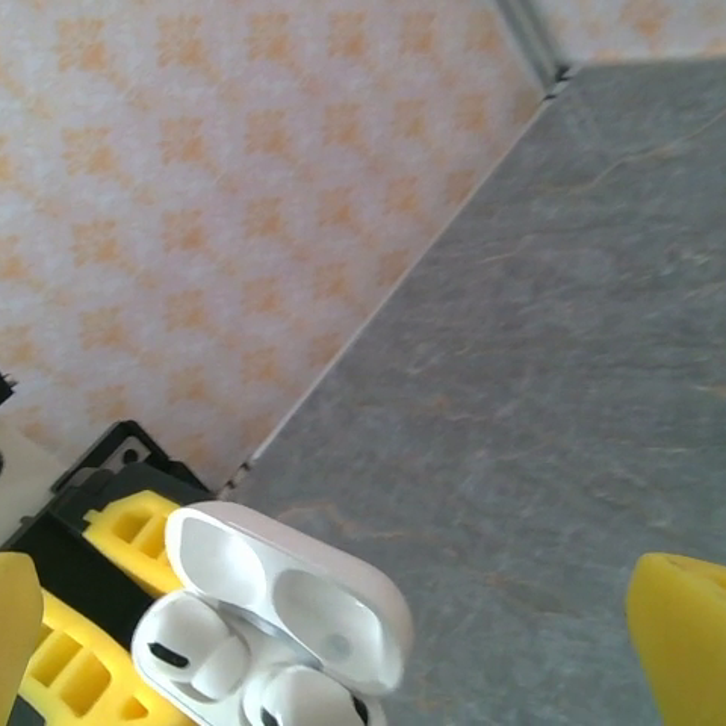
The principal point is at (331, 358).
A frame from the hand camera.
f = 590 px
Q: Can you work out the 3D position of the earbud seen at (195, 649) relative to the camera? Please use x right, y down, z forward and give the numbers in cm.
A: (-2.7, 5.7, 11.6)
